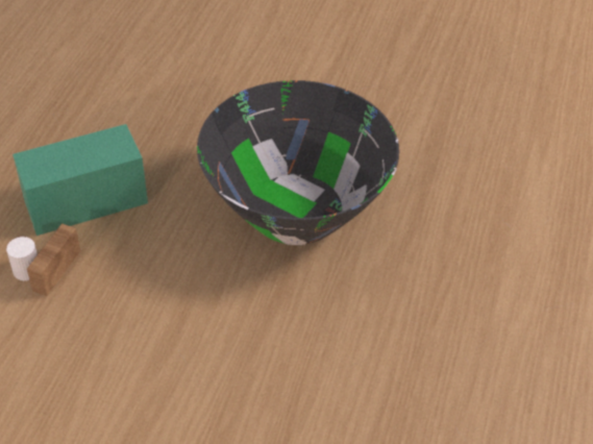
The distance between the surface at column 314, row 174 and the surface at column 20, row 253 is 26.5 centimeters.
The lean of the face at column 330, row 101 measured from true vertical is 24°.
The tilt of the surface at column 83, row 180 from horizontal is 90°.
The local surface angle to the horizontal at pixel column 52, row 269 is 89°.
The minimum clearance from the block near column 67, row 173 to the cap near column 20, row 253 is 2.6 centimeters.
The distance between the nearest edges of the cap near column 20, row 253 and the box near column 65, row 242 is 0.6 centimeters.
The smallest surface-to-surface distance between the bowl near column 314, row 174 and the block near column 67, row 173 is 5.2 centimeters.
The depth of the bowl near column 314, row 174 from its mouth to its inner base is 7.5 centimeters.
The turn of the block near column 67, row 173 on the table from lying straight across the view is 24°.
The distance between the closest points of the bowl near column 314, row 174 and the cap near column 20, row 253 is 14.8 centimeters.
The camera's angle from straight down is 42°.
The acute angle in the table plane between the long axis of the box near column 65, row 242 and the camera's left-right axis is 68°.
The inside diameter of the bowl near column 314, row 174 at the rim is 16.2 centimeters.
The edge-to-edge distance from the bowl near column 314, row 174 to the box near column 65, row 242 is 11.5 centimeters.
